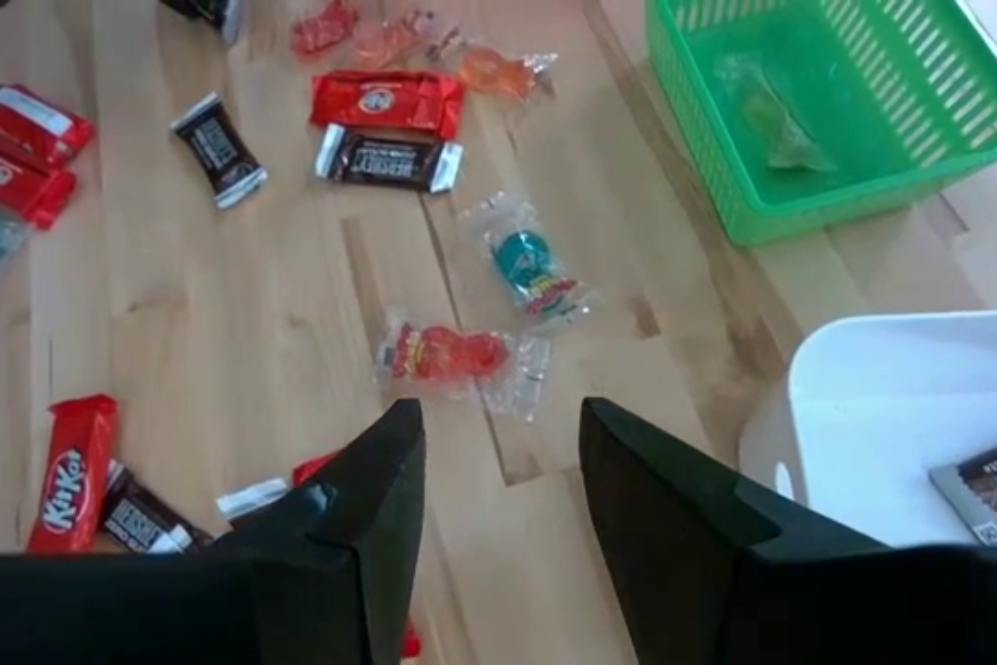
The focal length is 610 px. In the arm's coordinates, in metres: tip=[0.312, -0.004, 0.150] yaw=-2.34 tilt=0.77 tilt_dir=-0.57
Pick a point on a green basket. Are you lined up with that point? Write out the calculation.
Green basket: at (896, 82)
Where the gripper would land if lowered vertically: (557, 516)
Gap right in the image ≈ 0.166 m
Gap up in the image ≈ 0.186 m
Image right, in the arm's axes = (cos(yaw), sin(yaw)) = (cos(-2.34), sin(-2.34)) = (-0.696, -0.718)
Image up, in the arm's axes = (-sin(yaw), cos(yaw)) = (0.718, -0.696)
Move = gap right × image right + gap up × image up = 0.166 × (-0.696, -0.718) + 0.186 × (0.718, -0.696) = (0.018, -0.249) m
Target = tip + move = (0.312, -0.004) + (0.018, -0.249) = (0.330, -0.253) m
Length of the move = √(0.018² + (-0.249)²) = 0.250 m
Lined up (within 0.02 m)? 0.250 ≥ 0.02, so no
